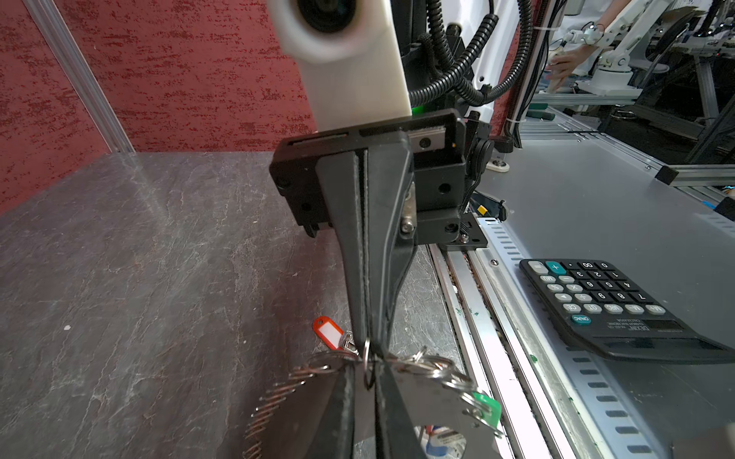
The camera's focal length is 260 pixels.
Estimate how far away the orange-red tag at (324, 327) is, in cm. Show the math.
True size ~ 3.6 cm
Opposite edges: (316, 319), (339, 342)
Apparent size = sqrt((339 - 316)**2 + (342 - 319)**2) = 33 px
Distance from the camera = focal length * true size / apparent size = 260 * 3.6 / 33 = 28.4 cm
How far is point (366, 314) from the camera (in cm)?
9.1
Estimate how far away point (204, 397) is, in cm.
23.3
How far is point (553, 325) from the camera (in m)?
0.283
